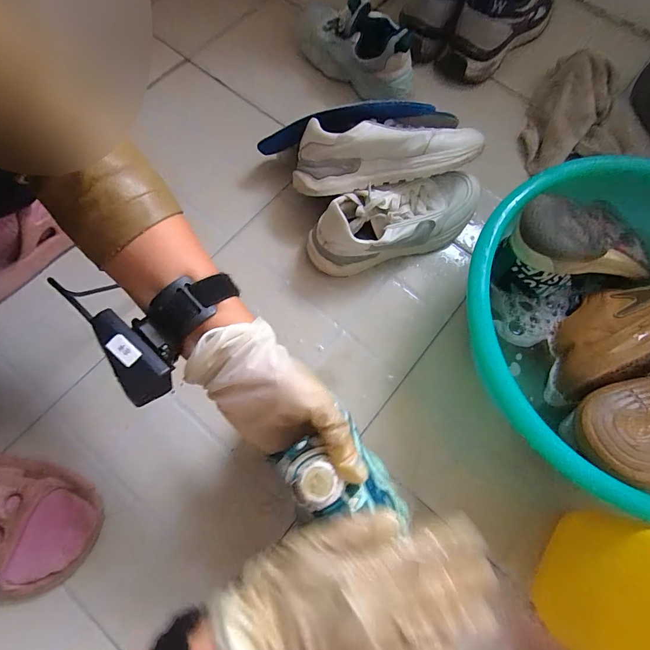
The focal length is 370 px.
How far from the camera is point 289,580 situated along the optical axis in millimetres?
266

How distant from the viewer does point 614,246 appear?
397 millimetres

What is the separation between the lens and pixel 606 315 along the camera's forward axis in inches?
15.91

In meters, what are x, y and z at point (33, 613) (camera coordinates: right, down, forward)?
(-0.313, 0.309, 0.405)

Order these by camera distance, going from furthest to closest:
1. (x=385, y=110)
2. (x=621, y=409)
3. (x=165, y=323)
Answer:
(x=385, y=110), (x=621, y=409), (x=165, y=323)

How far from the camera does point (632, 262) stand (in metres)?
0.408

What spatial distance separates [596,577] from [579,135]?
1.813 feet

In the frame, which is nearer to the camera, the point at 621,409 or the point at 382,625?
the point at 382,625

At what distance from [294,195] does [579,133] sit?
16.68 inches

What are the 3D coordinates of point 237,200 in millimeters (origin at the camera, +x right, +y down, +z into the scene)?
(-131, -189, 551)

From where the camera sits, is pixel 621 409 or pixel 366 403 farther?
pixel 366 403

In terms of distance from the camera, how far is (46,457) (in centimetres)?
42.2

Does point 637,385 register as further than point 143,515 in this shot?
No

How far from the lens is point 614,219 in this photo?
42.2cm

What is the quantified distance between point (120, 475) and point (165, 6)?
2.474 ft

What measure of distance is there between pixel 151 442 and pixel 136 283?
0.251 m

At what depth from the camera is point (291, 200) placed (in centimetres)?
53.8

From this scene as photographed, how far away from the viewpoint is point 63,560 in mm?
372

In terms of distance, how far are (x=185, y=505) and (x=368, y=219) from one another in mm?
408

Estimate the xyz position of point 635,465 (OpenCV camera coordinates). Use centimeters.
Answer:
(26.5, 11.9, 32.0)

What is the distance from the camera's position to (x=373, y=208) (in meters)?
0.476

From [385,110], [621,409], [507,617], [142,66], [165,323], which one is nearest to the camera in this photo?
[165,323]

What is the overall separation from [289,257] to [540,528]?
1.432ft
